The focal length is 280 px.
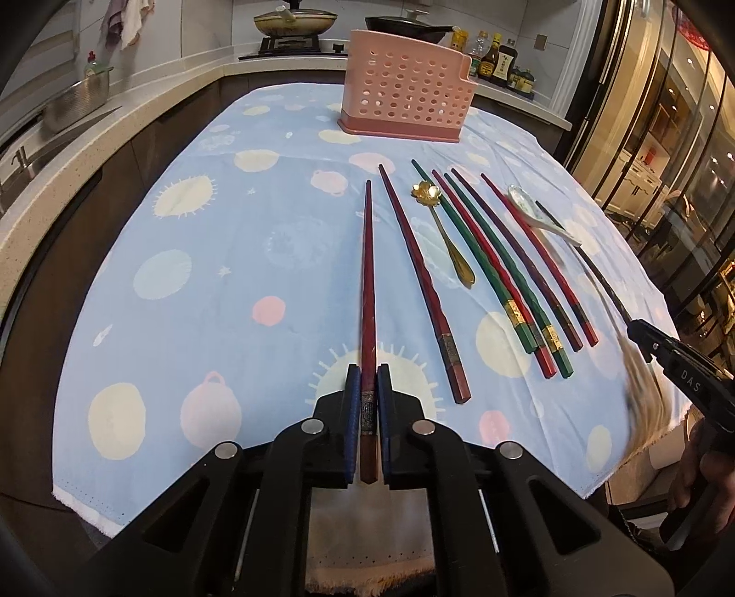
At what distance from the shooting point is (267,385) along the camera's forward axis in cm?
12.9

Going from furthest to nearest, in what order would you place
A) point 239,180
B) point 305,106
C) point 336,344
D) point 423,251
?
point 305,106
point 239,180
point 423,251
point 336,344

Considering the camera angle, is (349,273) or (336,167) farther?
(336,167)

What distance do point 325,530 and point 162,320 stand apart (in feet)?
0.473

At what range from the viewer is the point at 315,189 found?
0.759 ft

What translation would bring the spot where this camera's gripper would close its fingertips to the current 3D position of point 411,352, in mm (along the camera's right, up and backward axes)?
(24, 5, -22)

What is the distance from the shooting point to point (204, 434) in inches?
4.21

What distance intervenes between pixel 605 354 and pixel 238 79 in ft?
3.328

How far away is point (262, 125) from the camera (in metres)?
0.318

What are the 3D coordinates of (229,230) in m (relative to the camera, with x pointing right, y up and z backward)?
(-0.103, 0.051, -0.189)

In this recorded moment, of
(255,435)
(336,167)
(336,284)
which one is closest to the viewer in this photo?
(255,435)

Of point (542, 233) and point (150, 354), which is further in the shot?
point (542, 233)

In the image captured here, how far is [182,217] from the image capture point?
0.192 m

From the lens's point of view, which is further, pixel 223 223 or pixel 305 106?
pixel 305 106

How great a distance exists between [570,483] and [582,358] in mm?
96

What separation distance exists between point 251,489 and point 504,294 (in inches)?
7.39

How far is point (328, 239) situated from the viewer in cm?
19.6

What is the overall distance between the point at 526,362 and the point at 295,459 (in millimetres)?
153

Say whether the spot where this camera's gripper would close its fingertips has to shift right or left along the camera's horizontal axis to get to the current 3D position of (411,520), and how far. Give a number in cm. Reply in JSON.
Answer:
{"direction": "right", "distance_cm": 2.0}

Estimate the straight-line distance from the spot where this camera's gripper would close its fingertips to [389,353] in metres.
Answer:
0.023

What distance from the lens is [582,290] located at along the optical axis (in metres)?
0.213

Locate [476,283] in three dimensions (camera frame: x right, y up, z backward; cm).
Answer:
(7.8, 1.1, -19.3)

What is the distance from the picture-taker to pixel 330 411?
0.300 ft

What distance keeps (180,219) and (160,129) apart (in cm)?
38.2

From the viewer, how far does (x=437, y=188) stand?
248 mm

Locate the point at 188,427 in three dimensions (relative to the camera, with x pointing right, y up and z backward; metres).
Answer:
(-0.088, -0.063, -0.107)

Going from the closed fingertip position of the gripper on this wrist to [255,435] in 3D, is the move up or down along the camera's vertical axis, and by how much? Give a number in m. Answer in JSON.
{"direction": "down", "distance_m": 0.029}
